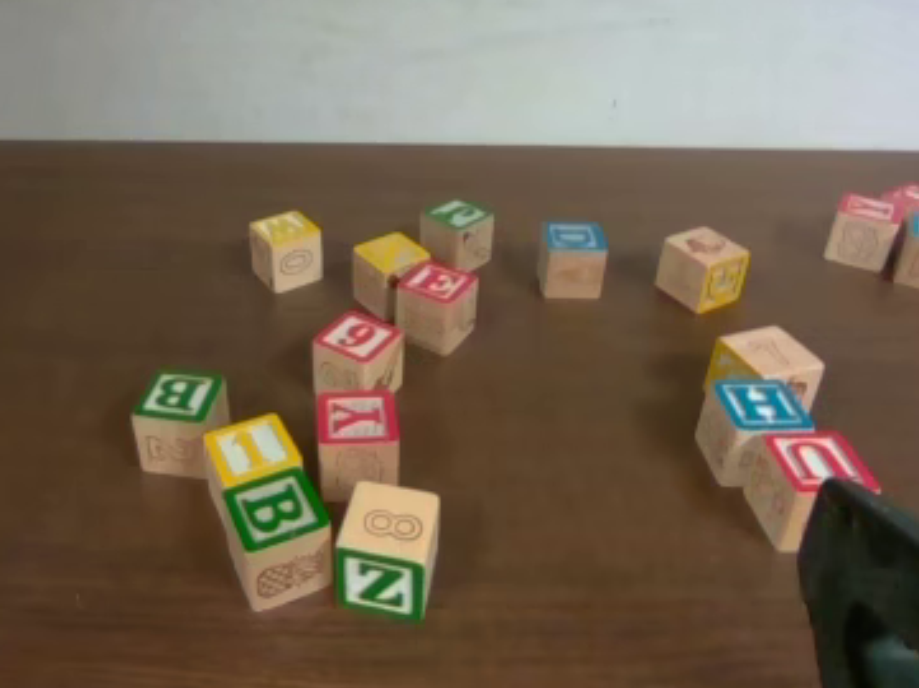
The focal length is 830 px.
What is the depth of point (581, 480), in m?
0.329
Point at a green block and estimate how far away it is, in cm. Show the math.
Location: (380, 582)
Edges: (337, 576), (426, 594)
Size in the image = √((426 - 337)² + (594 - 576)²) = 91 px
True size ≈ 3.0 cm
Distance = focal length × true size / size in the image = 830 × 3.0 / 91 = 27.4 cm
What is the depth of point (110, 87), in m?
0.620
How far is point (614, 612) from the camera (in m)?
0.278
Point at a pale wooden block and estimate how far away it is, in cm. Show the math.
Location: (390, 521)
Edges: (376, 612), (397, 486)
Size in the image = √((397 - 376)² + (612 - 486)²) = 128 px
True size ≈ 4.1 cm
Distance = focal length × true size / size in the image = 830 × 4.1 / 128 = 26.6 cm
